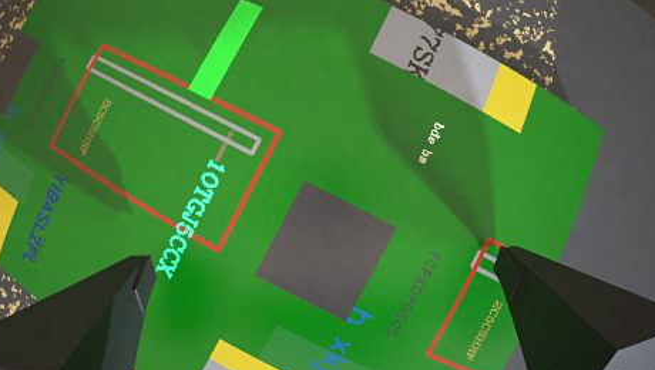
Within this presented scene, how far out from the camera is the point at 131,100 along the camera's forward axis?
0.121m

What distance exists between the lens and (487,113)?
0.405 ft

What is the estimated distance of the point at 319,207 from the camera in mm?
121

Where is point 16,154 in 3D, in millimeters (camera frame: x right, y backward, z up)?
(-114, -119, 10)

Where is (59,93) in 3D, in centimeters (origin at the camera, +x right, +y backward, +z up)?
(-9.5, -12.0, 3.2)

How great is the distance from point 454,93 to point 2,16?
7.88 inches

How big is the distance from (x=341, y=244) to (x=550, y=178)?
2.88 inches

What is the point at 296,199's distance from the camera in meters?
0.121

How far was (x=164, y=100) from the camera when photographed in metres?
0.121

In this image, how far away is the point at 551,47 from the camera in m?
0.141

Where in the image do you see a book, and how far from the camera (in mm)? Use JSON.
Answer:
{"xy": [271, 180], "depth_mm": 121}

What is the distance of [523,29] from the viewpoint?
0.141m

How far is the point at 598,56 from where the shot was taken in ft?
0.468
